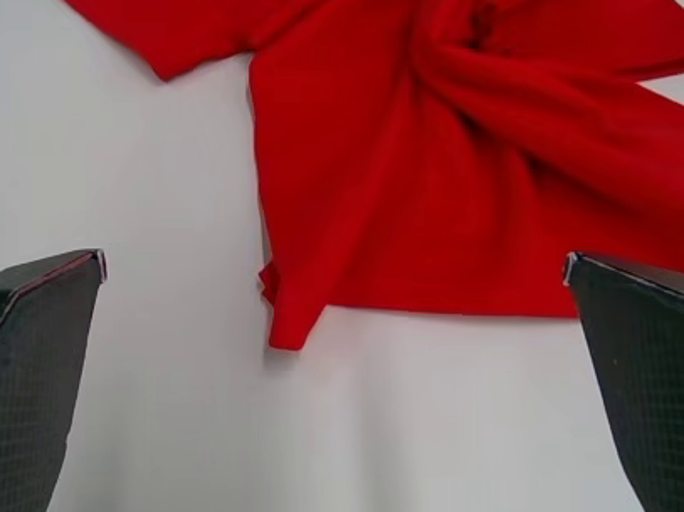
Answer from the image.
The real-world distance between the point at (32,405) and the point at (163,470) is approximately 4.9 inches.
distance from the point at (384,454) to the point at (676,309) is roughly 5.2 inches
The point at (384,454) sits 7.6 inches from the camera.
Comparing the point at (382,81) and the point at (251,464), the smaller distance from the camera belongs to the point at (251,464).
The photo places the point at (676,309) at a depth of 3.0 inches.
